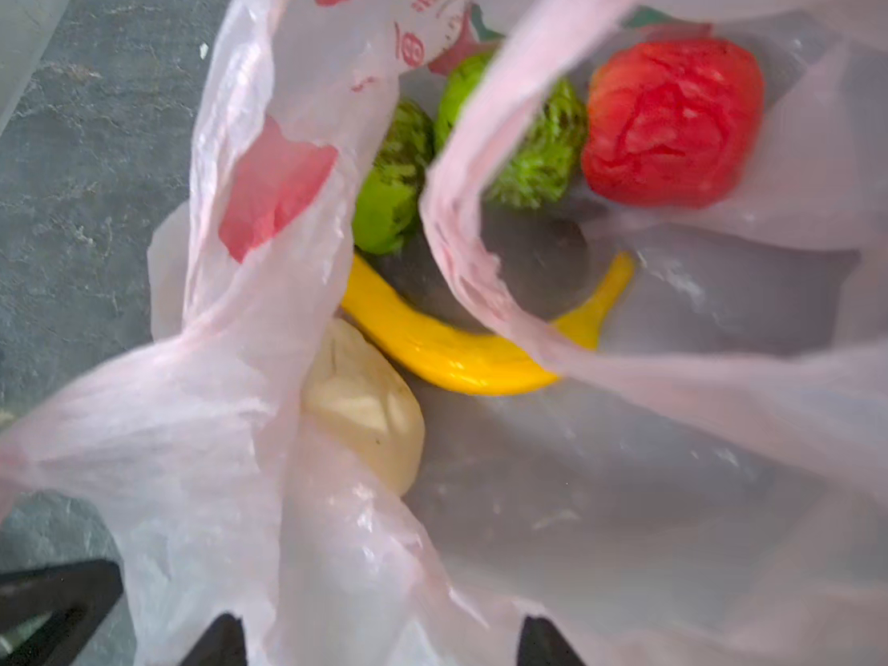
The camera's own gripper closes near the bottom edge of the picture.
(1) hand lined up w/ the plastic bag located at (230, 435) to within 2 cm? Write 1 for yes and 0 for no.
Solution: 0
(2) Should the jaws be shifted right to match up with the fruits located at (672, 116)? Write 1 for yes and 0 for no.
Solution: 1
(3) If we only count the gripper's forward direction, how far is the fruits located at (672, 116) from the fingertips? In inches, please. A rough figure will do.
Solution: ~7 in
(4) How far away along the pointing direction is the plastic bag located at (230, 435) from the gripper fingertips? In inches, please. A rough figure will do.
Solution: ~3 in
